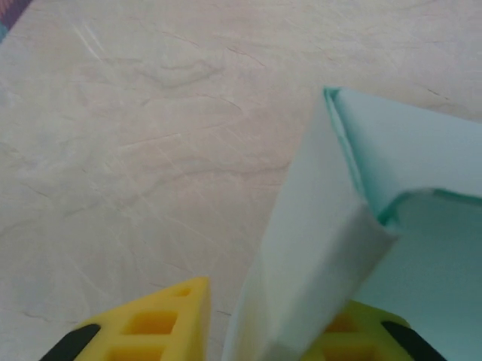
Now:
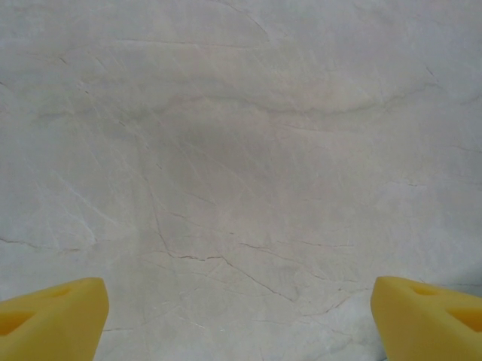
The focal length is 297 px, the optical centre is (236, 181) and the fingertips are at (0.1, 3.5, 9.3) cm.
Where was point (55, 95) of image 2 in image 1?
[76, 197]
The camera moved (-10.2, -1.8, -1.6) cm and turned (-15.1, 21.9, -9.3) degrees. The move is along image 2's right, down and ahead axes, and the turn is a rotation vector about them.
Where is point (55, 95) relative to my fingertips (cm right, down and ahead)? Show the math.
Same point in image 1: (76, 197)
Lens distortion: small
With the camera's turn undone = (76, 197) rotated by (15.1, -21.9, 9.3) degrees = (-126, 58)
Parallax in x = -126 - 55 = -181 px
Pixels from centre = -126 - 236 = -362 px
Depth = (focal length * move right - pixels from centre * move ahead) / parallax = (297 * (-10.2) - (-362) * (-1.6)) / (-181) = (-3029.4 - 579.2) / (-181) = -3608.6 / (-181) = 19.9 cm
Right of the camera ≈ -12.3 cm
Down from the camera ≈ -5.8 cm
From the fingertips = (right, down, depth) - fingertips = (-12.3, -5.8, 19.9) - (0.1, 3.5, 9.3) = (-12.4, -9.3, 10.6) cm
Between the fingers? no
